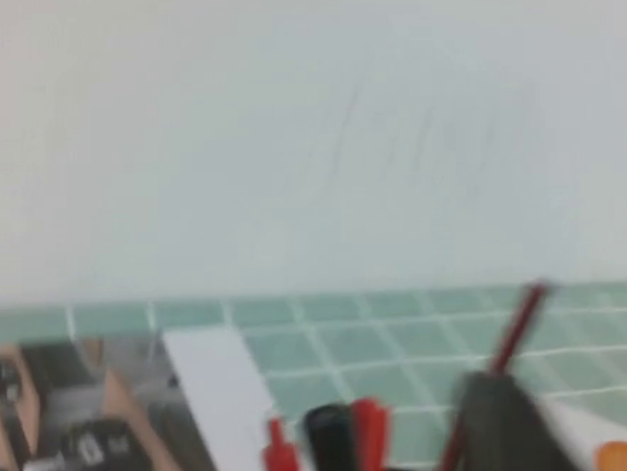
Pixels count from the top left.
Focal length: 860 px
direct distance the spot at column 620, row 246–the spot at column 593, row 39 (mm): 192
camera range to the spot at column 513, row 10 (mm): 547
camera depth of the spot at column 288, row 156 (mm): 562
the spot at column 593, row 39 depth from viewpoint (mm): 576
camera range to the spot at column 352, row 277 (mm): 633
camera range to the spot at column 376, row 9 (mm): 518
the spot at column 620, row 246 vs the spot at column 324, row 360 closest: spot at column 324, row 360
